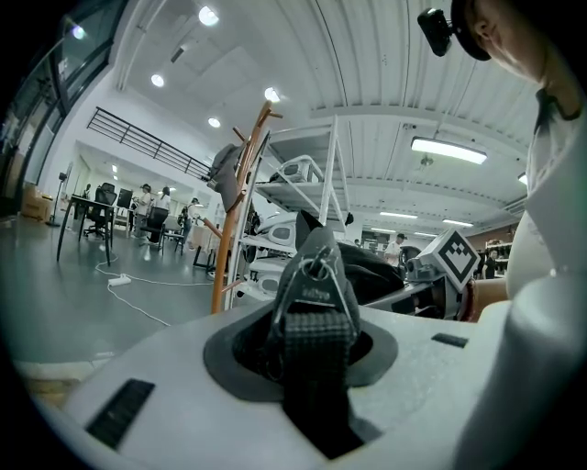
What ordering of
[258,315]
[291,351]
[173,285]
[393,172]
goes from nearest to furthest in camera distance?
[291,351] < [258,315] < [173,285] < [393,172]

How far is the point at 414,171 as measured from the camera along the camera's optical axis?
215.9cm

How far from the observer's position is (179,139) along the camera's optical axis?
365.1 centimetres

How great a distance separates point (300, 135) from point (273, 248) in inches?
33.90

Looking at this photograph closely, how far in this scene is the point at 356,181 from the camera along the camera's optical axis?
313.2 cm

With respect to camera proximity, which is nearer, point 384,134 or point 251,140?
point 251,140

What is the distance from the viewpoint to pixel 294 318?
63 mm

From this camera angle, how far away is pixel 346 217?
2.60 metres

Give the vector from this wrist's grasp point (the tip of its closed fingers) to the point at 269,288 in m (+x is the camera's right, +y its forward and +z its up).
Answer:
(-0.189, 0.794, -0.339)

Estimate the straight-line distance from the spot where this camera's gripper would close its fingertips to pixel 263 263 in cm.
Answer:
92.6

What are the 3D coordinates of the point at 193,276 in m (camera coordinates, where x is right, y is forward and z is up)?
(-1.539, 1.769, -0.682)

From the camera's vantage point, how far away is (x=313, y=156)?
116.2cm

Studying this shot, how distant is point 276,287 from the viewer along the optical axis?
35.02 inches

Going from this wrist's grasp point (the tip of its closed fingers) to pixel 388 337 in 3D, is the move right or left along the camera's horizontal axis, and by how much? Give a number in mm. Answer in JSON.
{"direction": "right", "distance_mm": 41}

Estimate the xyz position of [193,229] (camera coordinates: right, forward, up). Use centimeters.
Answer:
(-176.5, 206.7, 4.9)

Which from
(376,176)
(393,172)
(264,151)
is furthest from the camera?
(376,176)

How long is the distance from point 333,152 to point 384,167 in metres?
2.43

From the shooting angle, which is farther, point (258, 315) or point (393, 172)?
point (393, 172)

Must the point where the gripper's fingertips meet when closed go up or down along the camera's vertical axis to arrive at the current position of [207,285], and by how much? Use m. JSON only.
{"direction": "down", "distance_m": 0.682}

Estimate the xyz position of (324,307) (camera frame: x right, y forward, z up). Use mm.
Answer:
(15, 67, -40)

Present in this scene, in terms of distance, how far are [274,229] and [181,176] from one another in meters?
5.72

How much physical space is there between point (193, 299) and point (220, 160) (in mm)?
1503

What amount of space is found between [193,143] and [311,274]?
6.81 meters

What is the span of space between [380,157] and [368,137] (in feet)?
1.89

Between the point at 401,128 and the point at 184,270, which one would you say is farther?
the point at 184,270

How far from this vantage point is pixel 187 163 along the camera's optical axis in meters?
4.34

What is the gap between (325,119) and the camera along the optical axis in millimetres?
1515
